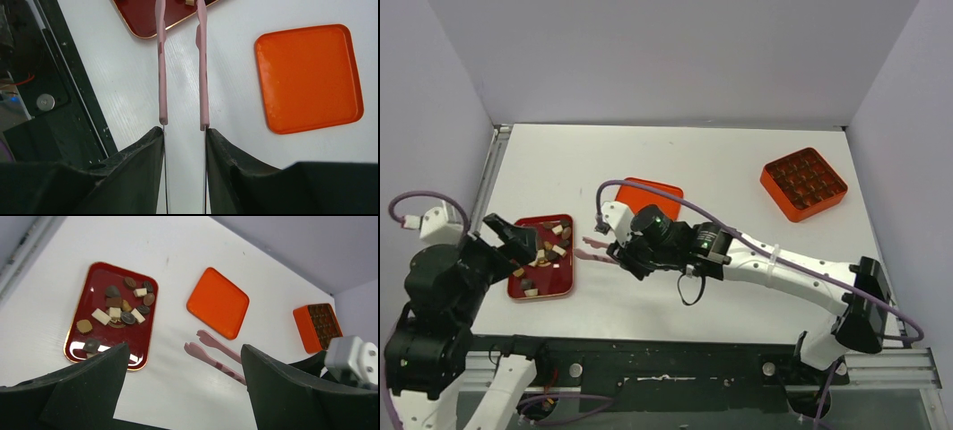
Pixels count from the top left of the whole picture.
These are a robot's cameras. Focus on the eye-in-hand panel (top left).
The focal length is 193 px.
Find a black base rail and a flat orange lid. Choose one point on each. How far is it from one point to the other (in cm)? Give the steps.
Black base rail: at (75, 84), depth ~ 33.5 cm
Flat orange lid: at (312, 80), depth ~ 35.5 cm
Gap in the image plane ~ 43.0 cm
Depth gap = 35.5 - 33.5 = 2.0 cm
Distance = sqrt(gap in the image plane**2 + depth gap**2) = sqrt(43.0**2 + 2.0**2) = 43.0 cm
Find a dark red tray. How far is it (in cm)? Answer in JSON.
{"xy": [144, 20], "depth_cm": 34.3}
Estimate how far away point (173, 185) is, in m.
0.34
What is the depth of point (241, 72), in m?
0.35
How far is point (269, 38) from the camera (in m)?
0.35
